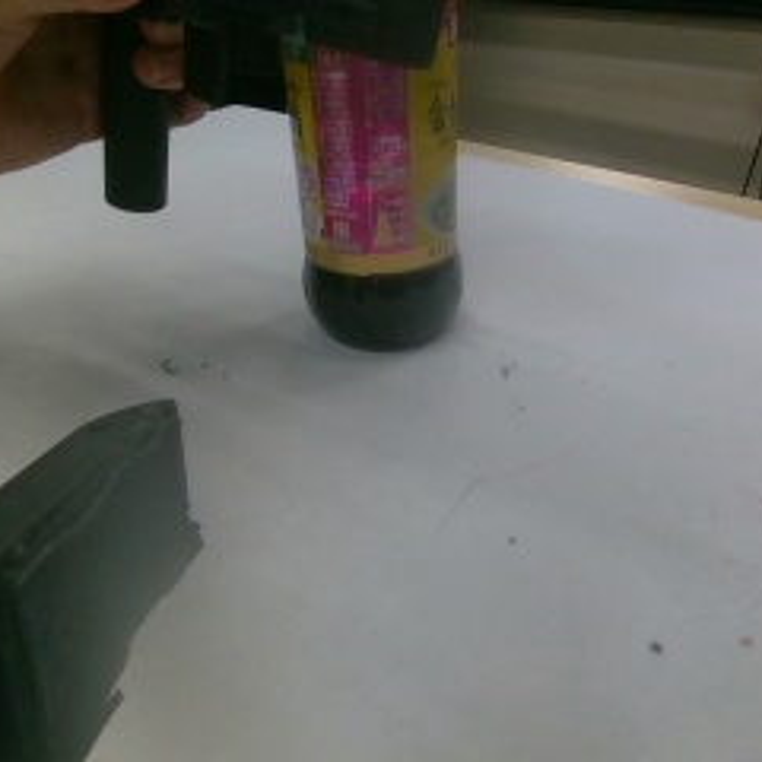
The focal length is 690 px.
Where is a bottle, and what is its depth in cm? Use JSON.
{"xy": [369, 106], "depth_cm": 22.3}
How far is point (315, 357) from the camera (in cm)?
27.6
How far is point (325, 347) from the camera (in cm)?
28.2
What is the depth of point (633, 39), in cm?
140.6
